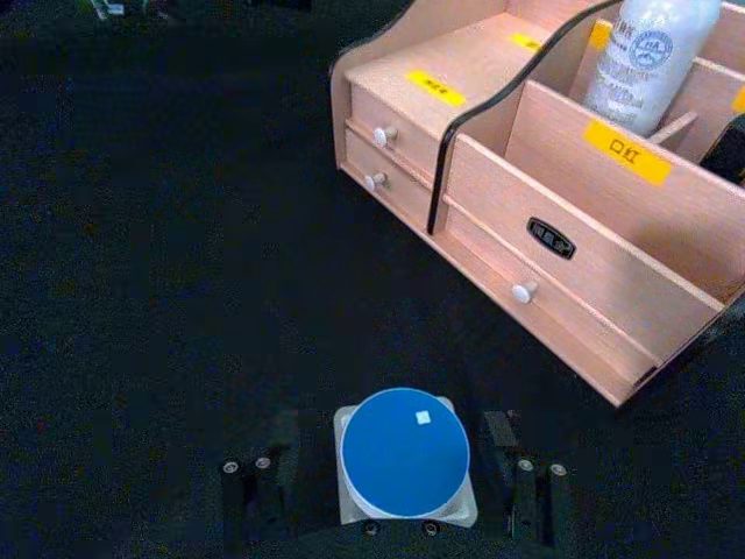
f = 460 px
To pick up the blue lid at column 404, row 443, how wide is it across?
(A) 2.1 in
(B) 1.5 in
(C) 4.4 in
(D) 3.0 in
(A)
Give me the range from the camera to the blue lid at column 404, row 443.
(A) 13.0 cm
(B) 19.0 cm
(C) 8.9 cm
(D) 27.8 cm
(B)
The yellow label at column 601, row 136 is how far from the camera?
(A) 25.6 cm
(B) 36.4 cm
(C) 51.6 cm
(A)
